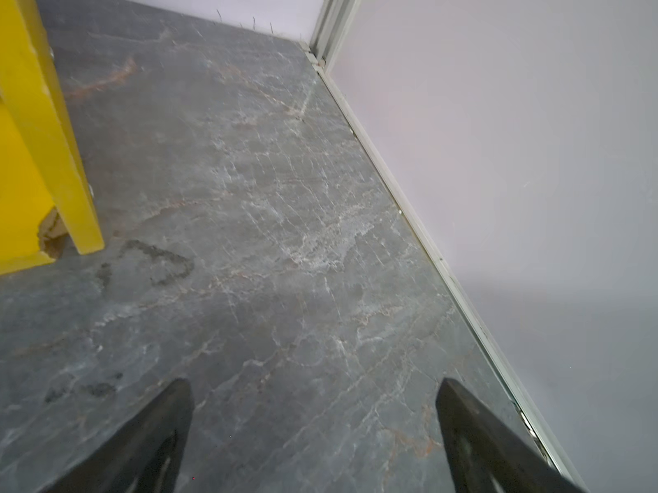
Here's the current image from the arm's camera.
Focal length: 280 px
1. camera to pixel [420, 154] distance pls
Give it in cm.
31.5 cm
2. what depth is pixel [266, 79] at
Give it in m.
0.311 m
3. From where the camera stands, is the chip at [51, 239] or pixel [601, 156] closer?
the chip at [51, 239]
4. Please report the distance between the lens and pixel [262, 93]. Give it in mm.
294 mm
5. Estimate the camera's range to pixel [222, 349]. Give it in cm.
16.0 cm
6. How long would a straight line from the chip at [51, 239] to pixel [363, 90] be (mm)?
375 mm
